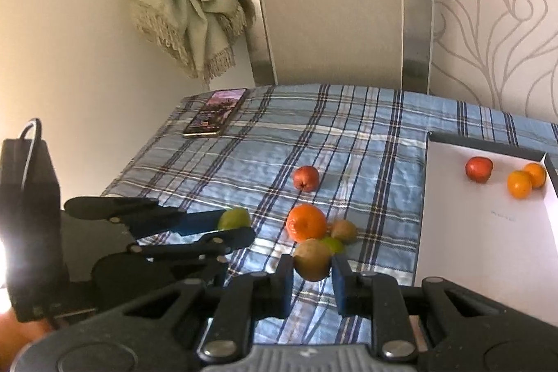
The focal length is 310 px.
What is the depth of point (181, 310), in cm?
6.8
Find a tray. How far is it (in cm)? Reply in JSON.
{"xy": [518, 252], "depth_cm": 25.6}
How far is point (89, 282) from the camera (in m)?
0.119
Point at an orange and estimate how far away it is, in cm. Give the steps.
Pixel: (306, 222)
Edge pixels: (285, 226), (326, 218)
Apparent size = √((326 − 285)² + (226 − 218)²) = 42 px
Real size ≈ 4.0 cm
Depth = focal length × real size ÷ apparent size = 310 × 4.0 ÷ 42 = 29.5 cm
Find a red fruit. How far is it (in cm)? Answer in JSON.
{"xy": [479, 166], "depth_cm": 32.1}
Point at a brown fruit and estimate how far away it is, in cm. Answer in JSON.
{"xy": [313, 255], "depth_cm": 13.1}
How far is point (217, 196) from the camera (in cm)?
37.2
